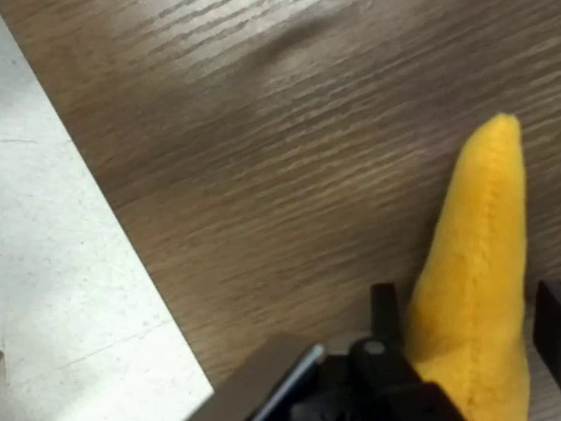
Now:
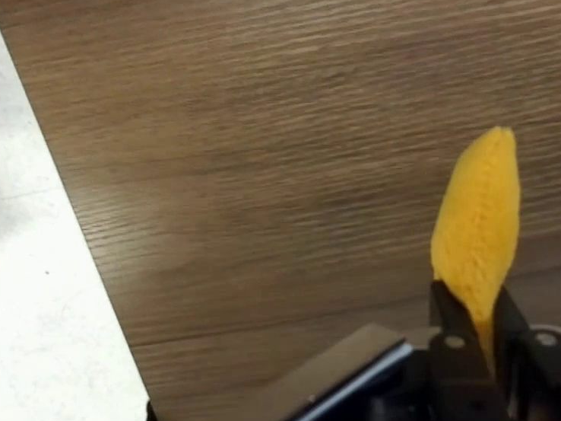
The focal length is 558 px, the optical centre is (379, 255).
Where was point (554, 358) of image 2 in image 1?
on the gripper
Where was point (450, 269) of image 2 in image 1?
moved
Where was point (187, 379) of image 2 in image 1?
out of view
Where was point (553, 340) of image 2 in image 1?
on the gripper
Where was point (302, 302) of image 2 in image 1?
out of view
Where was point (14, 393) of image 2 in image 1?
out of view
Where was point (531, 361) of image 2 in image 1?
on the gripper
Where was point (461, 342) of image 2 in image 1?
on the gripper
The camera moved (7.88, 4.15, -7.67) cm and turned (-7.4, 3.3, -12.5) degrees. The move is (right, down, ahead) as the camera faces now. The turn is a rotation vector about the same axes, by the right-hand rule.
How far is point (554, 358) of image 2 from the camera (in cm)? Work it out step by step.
Match in image 1: it moves with the camera, so can't triangulate
Estimated depth ~ 11.9 cm
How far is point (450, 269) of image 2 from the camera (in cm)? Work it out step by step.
Match in image 1: it moved, so can't triangulate
Estimated depth ~ 15.5 cm
